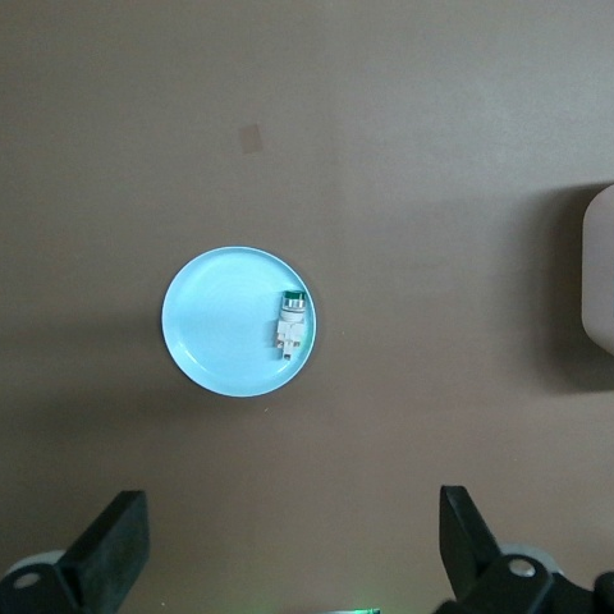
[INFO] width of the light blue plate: 18.5 cm
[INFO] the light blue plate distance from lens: 60.3 cm
